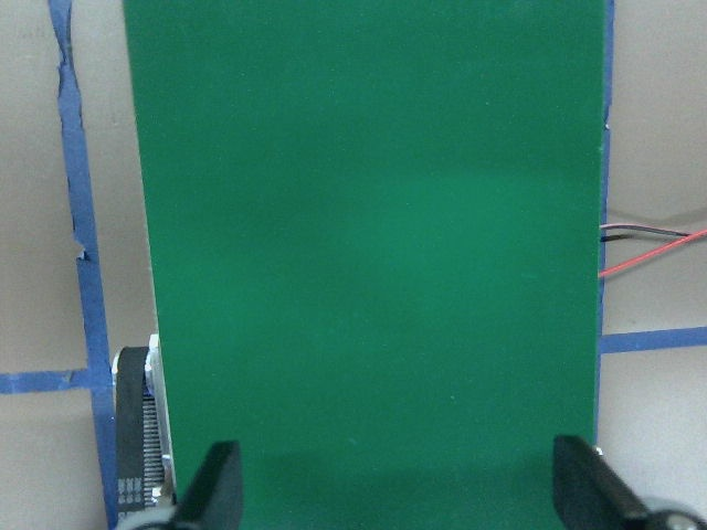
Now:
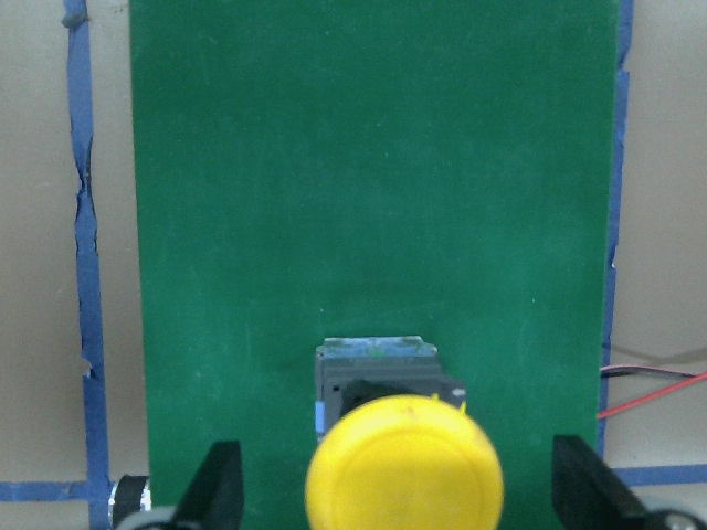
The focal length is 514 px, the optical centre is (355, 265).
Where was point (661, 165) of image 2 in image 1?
[652, 21]
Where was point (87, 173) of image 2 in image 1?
[68, 44]
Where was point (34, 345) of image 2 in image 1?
[24, 229]
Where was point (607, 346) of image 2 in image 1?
[603, 210]
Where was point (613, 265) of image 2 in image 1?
[607, 126]
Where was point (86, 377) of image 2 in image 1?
[80, 260]
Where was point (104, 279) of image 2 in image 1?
[92, 157]
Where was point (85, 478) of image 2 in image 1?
[86, 366]
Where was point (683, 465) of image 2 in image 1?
[681, 328]
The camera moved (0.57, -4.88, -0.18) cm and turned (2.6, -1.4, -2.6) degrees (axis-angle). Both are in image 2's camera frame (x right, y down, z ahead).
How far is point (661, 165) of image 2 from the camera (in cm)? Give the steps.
Same point in image 1: (652, 21)
Lens distortion: small
Without the rotation = (652, 21) rotated by (-2.6, 1.4, 2.6) degrees = (673, 59)
Disparity in y = 59 - 165 = -106 px
Pixels from centre = 59 - 265 = -206 px
Depth = (focal length * move down - pixels from centre * move ahead) / disparity = (514 * (-4.88) - (-206) * (-0.18)) / (-106) = (-2508.32 - 37.08) / (-106) = -2545.4 / (-106) = 24.0 cm
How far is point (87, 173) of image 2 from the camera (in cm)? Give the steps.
Same point in image 1: (68, 44)
Lens distortion: small
Without the rotation = (68, 44) rotated by (-2.6, 1.4, 2.6) degrees = (99, 62)
Disparity in y = 62 - 173 = -111 px
Pixels from centre = 62 - 265 = -203 px
Depth = (focal length * move down - pixels from centre * move ahead) / disparity = (514 * (-4.88) - (-203) * (-0.18)) / (-111) = (-2508.32 - 36.54) / (-111) = -2544.86 / (-111) = 22.9 cm
